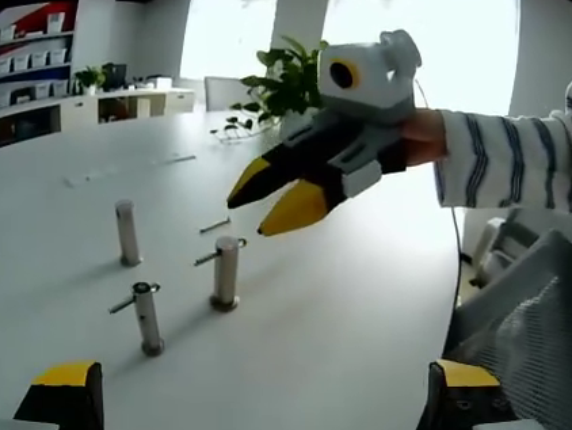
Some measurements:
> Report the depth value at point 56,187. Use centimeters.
Its depth is about 38.7 cm.
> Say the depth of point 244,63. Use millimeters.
3066 mm.
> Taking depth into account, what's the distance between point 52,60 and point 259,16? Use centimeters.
Approximately 339.3 cm.
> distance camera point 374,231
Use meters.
That's 0.445 m.
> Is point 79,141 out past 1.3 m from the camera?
No
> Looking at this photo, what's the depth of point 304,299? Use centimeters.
The camera is 27.5 cm from point 304,299.
